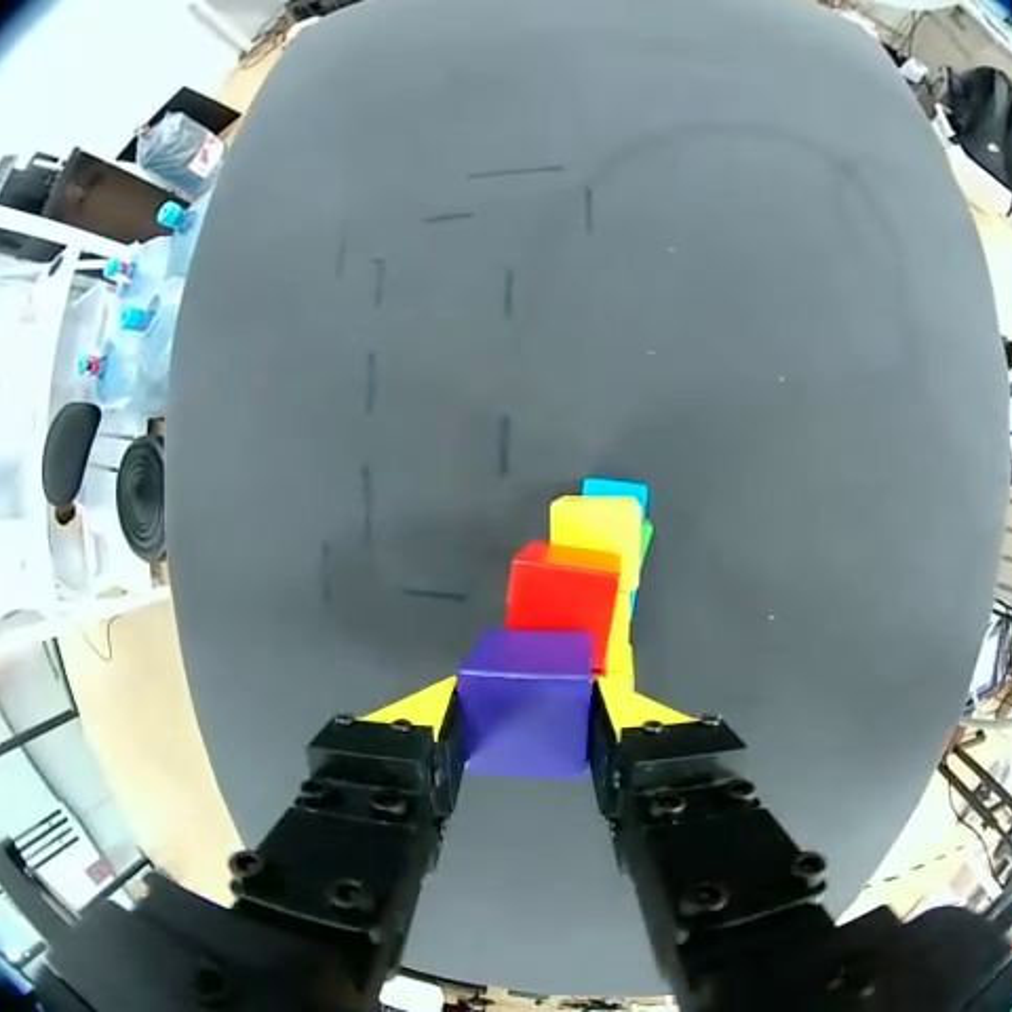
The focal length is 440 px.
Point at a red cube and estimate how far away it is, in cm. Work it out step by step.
Pixel: (561, 589)
Edges: (508, 596), (612, 613)
Size in the image = sqrt((612 - 508)^2 + (613 - 596)^2) = 105 px
Physical size ≈ 3.0 cm
Distance from the camera = focal length * physical size / size in the image = 440 * 3.0 / 105 = 12.6 cm
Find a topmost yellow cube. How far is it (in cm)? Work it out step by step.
Pixel: (585, 521)
Edges: (552, 540), (640, 545)
Size in the image = sqrt((640 - 552)^2 + (545 - 540)^2) = 88 px
Physical size ≈ 3.1 cm
Distance from the camera = focal length * physical size / size in the image = 440 * 3.1 / 88 = 15.5 cm
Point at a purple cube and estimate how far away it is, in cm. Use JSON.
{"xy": [526, 684], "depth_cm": 9.4}
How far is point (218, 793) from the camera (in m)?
1.27
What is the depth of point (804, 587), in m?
0.22
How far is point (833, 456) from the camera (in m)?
0.21
